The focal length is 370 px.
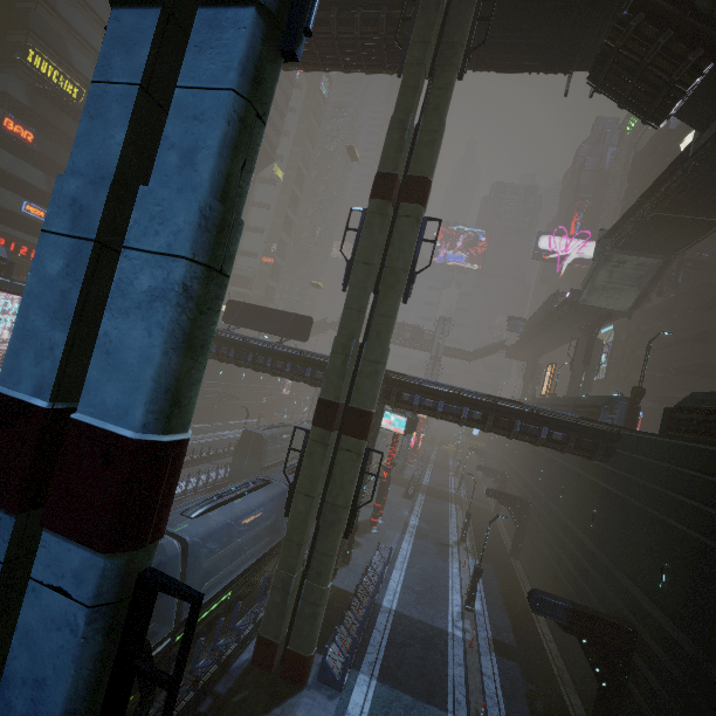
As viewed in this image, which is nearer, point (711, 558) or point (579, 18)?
point (711, 558)

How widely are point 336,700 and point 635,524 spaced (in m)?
13.6

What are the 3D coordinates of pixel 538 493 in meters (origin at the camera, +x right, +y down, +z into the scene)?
(14.43, 10.82, 29.60)

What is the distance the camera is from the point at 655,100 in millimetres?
16296

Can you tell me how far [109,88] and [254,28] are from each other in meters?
1.76

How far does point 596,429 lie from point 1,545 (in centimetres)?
2124

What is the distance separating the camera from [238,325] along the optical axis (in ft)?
99.7

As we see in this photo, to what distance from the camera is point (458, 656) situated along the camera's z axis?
1694 centimetres

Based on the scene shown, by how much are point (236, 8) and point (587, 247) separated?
93429 mm

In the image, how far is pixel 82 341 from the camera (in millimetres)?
4050

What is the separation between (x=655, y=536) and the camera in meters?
13.7

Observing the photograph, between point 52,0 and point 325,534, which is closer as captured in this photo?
point 325,534

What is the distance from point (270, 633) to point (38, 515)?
12.8 m

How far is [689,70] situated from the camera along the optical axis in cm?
1492

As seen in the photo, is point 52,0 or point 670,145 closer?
point 52,0

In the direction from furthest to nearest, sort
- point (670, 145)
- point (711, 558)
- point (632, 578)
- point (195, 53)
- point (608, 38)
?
1. point (670, 145)
2. point (608, 38)
3. point (632, 578)
4. point (711, 558)
5. point (195, 53)

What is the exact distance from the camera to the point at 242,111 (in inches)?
153

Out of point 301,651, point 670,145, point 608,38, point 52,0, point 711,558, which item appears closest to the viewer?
point 711,558

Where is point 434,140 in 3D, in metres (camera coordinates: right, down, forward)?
(2.89, -8.16, 14.24)

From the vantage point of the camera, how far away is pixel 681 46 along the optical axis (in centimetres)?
1486

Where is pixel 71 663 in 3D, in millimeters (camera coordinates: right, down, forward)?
(-2654, 2844, 3444)

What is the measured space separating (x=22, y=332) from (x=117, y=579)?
2.76 meters

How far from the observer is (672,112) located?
54.9 ft
